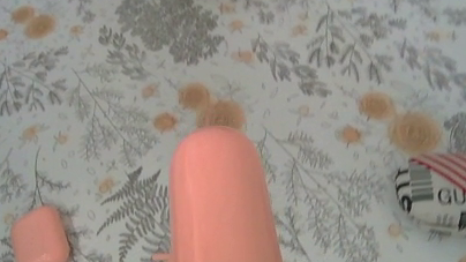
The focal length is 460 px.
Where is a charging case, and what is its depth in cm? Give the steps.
Pixel: (40, 242)
Edges: (14, 250), (66, 235)
Size in the image = √((66 - 14)² + (250 - 235)²) = 54 px
True size ≈ 4.5 cm
Depth = focal length × true size / size in the image = 460 × 4.5 / 54 = 38.3 cm
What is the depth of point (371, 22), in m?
0.459
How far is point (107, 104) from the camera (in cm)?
47.1
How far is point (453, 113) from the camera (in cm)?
38.9
